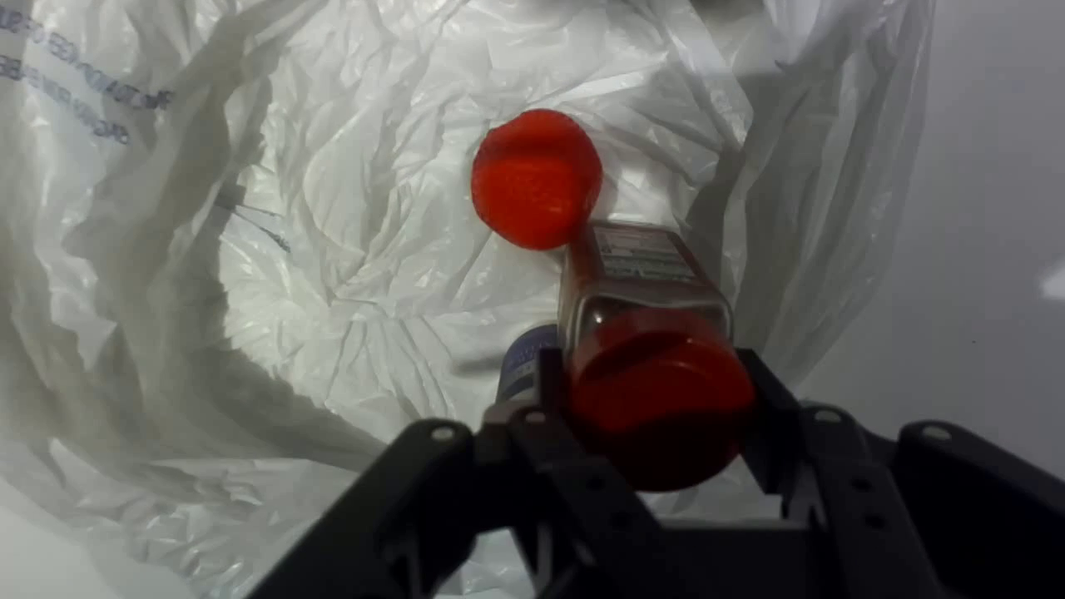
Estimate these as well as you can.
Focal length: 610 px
If you push the plastic bag at (268, 296) toward the centre of the photo, on which side of it are you, right or left? left
To find the plastic bag at (268, 296) in a copy of this photo flipped top-to-bottom, should you look on the right or left? left
